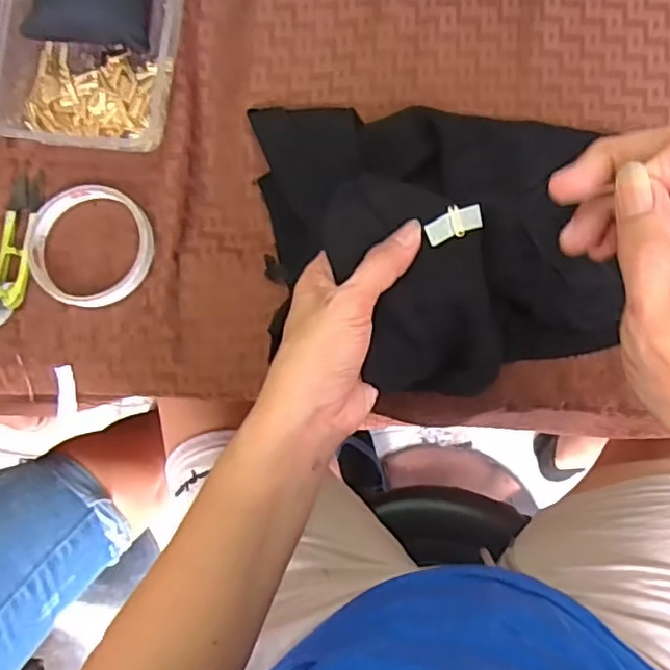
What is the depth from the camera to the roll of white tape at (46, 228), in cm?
42.9
